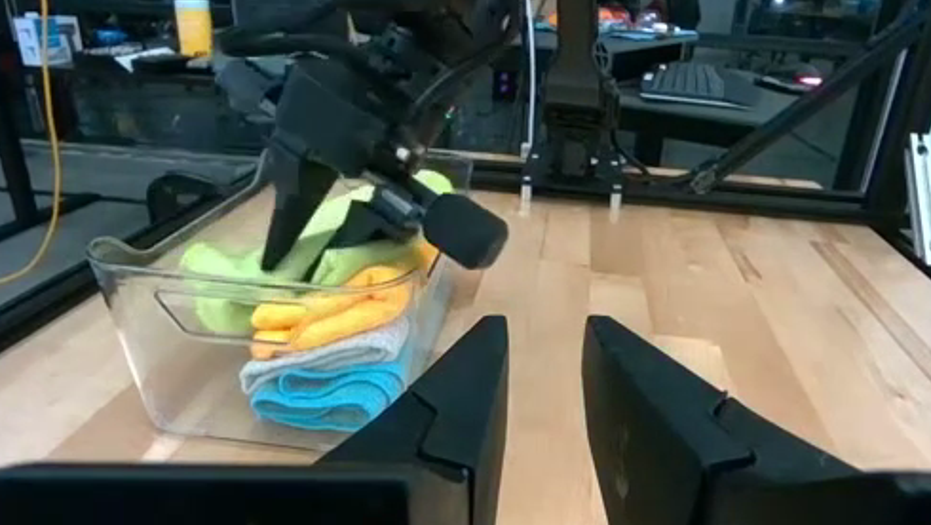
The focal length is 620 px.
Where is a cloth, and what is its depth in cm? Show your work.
Position in the image: (304, 324)
Edge pixels: (256, 336), (413, 284)
Span in pixels = √((413 − 256)² + (336 − 284)²) = 165 px
Physical span ≈ 9.2 cm
Distance from the camera = focal length × physical span ÷ span in pixels = 620 × 9.2 ÷ 165 = 34.6 cm
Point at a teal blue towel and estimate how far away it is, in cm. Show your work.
Position in the image: (318, 400)
Edge pixels: (327, 372), (338, 430)
Span in pixels = √((338 − 327)² + (430 − 372)²) = 59 px
Physical span ≈ 3.3 cm
Distance from the camera = focal length × physical span ÷ span in pixels = 620 × 3.3 ÷ 59 = 34.7 cm
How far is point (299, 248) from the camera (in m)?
0.370
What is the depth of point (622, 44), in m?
1.311
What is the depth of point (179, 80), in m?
2.135
